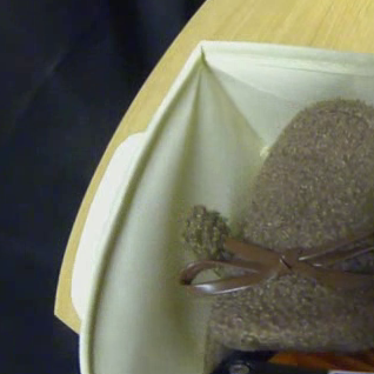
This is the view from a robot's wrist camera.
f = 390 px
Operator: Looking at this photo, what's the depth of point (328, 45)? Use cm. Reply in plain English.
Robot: From where the picture was taken, point (328, 45) is about 36.4 cm away.
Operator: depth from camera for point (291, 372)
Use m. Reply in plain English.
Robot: From where the picture was taken, point (291, 372) is about 0.081 m away.
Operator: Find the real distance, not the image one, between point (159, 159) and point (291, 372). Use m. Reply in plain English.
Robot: The actual distance between point (159, 159) and point (291, 372) is close to 0.158 m.
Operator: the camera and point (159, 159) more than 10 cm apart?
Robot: Yep
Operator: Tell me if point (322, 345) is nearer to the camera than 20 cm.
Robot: Yep
